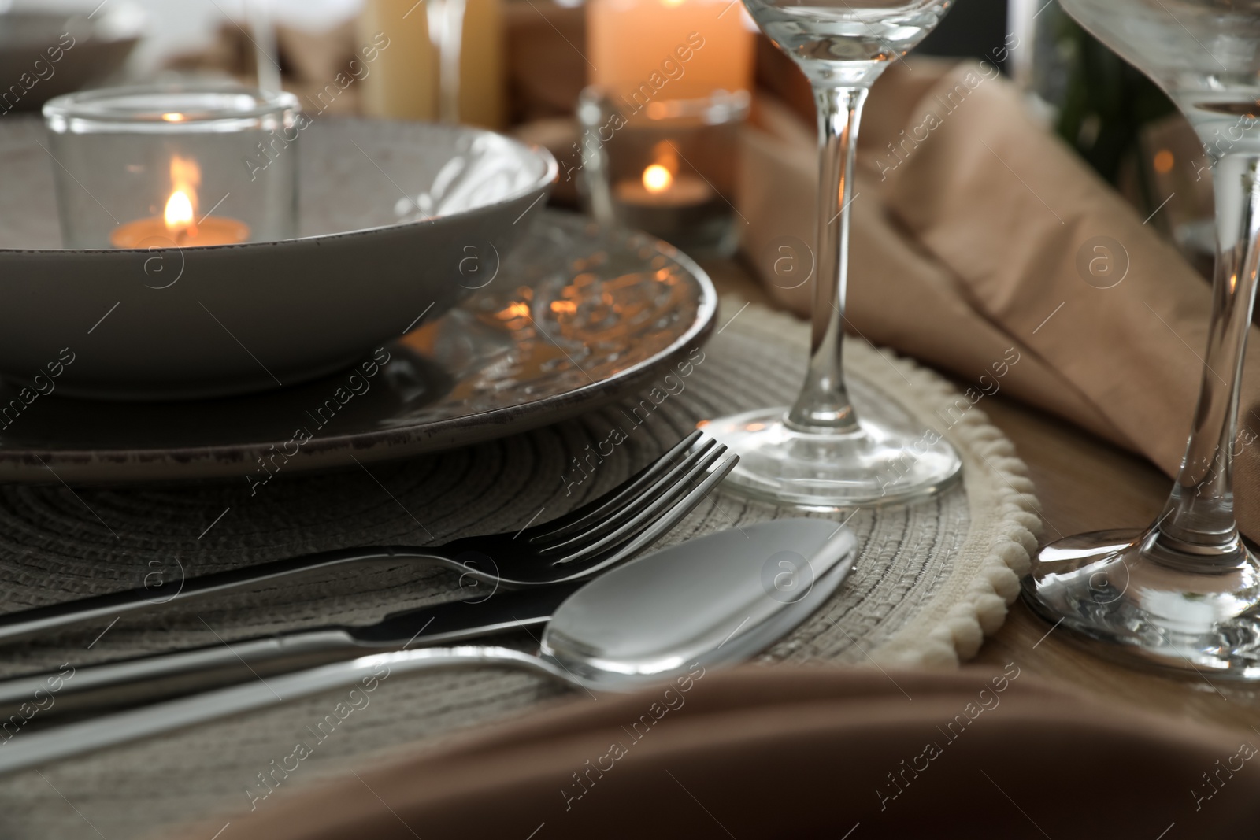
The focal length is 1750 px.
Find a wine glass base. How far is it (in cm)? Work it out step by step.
Pixel: (831, 461)
Edges: (705, 431), (961, 471)
Span in the image = √((961 − 705)² + (471 − 431)²) = 259 px
Real span ≈ 6.2 cm
Distance from the camera = focal length × real span ÷ span in the image = 1750 × 6.2 ÷ 259 = 41.9 cm
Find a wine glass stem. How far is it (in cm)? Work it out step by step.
Pixel: (831, 264)
Edges: (823, 430), (841, 87)
Span in the image = √((841 − 823)² + (430 − 87)²) = 343 px
Real span ≈ 8.4 cm
Distance from the camera = focal length × real span ÷ span in the image = 1750 × 8.4 ÷ 343 = 42.9 cm
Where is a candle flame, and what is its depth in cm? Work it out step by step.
Pixel: (183, 195)
Edges: (180, 232), (186, 157)
Span in the image = √((186 − 180)² + (232 − 157)²) = 75 px
Real span ≈ 2.0 cm
Distance from the camera = focal length × real span ÷ span in the image = 1750 × 2.0 ÷ 75 = 46.7 cm
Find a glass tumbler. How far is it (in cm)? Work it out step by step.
Pixel: (176, 165)
Edges: (54, 165), (296, 165)
Span in the image = 296 − 54 = 242 px
Real span ≈ 6.6 cm
Distance from the camera = focal length × real span ÷ span in the image = 1750 × 6.6 ÷ 242 = 47.7 cm
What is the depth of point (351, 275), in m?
0.397
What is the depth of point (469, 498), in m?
0.403
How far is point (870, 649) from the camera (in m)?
0.349
